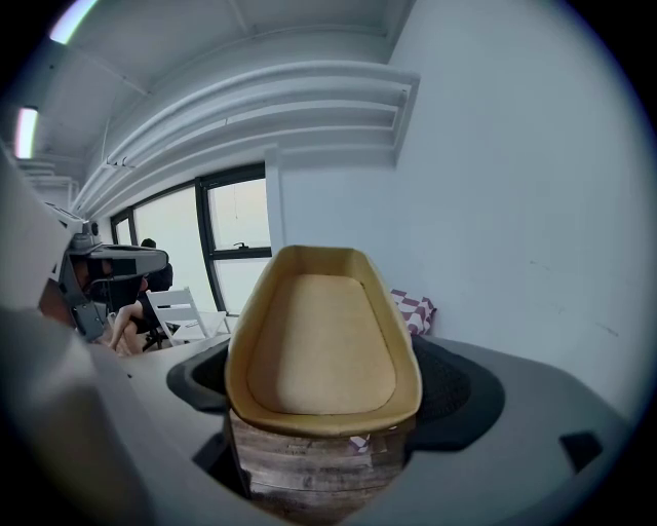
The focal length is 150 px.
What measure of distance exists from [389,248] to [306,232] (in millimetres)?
698

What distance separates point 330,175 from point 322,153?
0.616 feet

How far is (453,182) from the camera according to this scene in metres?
0.521

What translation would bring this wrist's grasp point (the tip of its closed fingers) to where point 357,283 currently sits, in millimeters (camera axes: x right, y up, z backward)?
(41, 28, -67)

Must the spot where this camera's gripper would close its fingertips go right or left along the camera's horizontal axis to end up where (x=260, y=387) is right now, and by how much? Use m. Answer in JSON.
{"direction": "left", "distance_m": 0.043}

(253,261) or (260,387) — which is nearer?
(260,387)

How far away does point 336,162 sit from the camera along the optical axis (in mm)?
1092

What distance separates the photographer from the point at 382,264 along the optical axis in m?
1.277

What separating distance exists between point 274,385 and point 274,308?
65 mm

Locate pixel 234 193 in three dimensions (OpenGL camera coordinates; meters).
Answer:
(-0.969, 0.698, -1.397)

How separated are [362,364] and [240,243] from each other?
1.748 metres

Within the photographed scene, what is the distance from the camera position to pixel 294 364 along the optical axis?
109mm

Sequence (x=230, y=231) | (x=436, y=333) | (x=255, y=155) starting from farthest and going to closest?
(x=230, y=231), (x=255, y=155), (x=436, y=333)

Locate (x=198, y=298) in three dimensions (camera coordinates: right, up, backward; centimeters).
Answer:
(-169.4, -49.3, -166.1)

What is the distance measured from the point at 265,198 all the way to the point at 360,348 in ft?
5.247

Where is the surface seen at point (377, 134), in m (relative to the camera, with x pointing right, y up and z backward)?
(0.401, 1.031, -1.023)

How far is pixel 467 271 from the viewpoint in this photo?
496mm

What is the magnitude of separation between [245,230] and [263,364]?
5.457ft

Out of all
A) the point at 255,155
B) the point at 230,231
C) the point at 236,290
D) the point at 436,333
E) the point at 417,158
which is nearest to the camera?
the point at 436,333

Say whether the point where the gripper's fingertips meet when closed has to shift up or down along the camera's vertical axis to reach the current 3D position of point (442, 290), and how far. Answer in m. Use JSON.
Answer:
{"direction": "down", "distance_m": 0.091}

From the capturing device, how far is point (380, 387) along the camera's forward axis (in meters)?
0.097

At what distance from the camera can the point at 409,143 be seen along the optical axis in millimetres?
808

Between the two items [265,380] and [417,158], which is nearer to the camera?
[265,380]

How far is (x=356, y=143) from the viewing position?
104.9 centimetres

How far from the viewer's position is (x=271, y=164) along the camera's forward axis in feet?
3.450

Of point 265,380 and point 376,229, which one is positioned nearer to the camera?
point 265,380

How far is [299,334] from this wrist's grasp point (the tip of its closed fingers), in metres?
0.030
